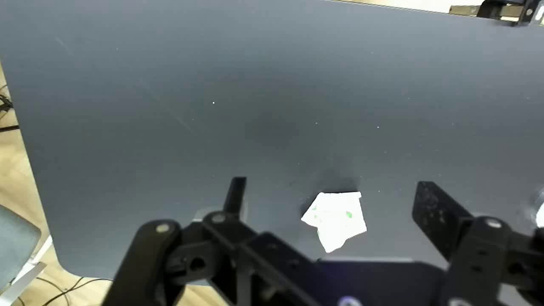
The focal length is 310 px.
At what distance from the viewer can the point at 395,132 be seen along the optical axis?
62.1cm

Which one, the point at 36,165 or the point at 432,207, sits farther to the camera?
the point at 36,165

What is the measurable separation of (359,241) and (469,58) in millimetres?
453

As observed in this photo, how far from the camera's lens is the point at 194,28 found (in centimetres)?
53.1

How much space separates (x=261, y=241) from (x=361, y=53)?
523 millimetres

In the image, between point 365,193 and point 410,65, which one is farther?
point 365,193

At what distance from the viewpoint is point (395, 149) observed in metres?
0.639

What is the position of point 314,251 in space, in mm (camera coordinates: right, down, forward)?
(102, 239, 770)

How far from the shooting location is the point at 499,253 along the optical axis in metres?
0.092

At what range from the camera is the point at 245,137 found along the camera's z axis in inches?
24.61

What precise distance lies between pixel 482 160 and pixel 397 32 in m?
0.335

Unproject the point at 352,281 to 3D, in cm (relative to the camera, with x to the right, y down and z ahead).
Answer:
(2.1, 3.4, 8.4)

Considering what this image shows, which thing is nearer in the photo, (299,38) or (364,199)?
(299,38)

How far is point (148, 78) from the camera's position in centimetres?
57.0

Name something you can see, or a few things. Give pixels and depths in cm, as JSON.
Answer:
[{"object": "cloth", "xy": [337, 218], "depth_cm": 64.7}]

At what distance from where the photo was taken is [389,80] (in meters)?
0.571

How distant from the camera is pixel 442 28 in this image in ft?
1.739

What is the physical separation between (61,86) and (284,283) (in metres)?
0.655
